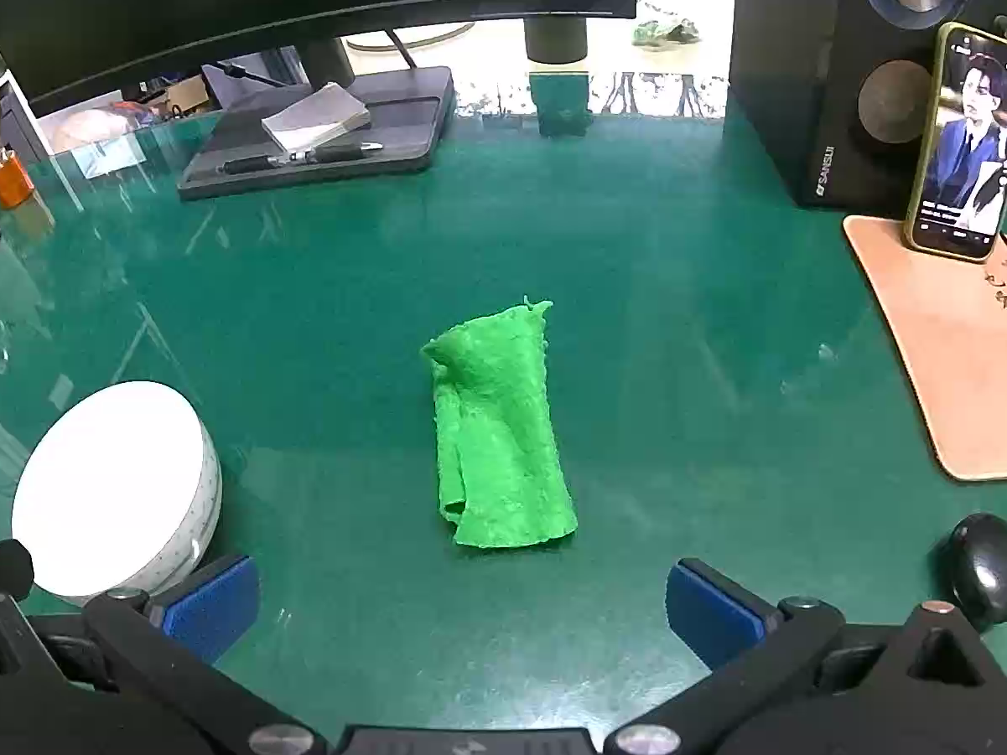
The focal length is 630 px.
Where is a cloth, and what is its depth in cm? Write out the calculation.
Position in the image: (500, 478)
Edges: (485, 317), (511, 546)
Span in pixels = √((511 − 485)² + (546 − 317)²) = 230 px
Physical span ≈ 9.9 cm
Distance from the camera = focal length × physical span ÷ span in pixels = 630 × 9.9 ÷ 230 = 27.1 cm
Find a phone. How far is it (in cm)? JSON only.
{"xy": [952, 186], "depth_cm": 27.9}
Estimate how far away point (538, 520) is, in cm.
25.0
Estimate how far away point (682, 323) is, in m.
0.32
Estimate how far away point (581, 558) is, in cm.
25.0
